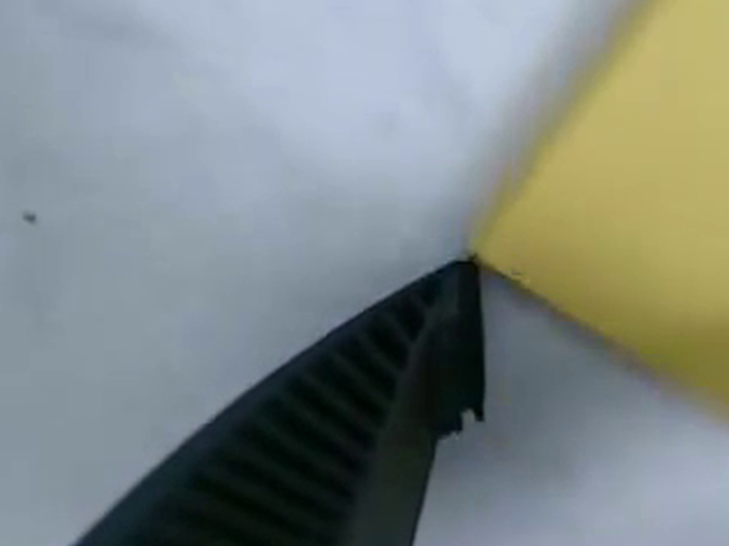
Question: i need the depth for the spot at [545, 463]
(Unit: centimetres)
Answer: Approximately 13.3 centimetres

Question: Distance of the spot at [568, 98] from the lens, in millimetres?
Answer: Approximately 112 millimetres

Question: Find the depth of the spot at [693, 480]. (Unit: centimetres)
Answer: Approximately 13.0 centimetres

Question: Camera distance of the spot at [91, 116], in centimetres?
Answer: Approximately 12.4 centimetres

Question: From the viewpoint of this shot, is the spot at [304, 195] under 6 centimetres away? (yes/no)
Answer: No

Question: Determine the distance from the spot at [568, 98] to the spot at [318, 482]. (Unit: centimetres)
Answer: Approximately 4.8 centimetres

